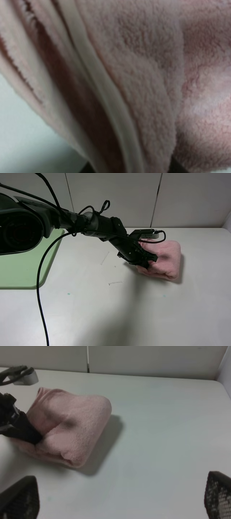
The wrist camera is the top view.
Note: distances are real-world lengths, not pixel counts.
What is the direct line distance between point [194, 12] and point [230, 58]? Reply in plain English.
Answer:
My estimate is 1.1 inches.
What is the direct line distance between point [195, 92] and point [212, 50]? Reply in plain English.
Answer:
My estimate is 0.9 inches.
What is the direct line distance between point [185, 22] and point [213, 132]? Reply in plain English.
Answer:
My estimate is 2.3 inches.
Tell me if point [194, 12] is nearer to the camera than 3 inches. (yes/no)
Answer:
No.
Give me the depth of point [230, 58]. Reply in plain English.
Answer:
Roughly 4.7 inches.
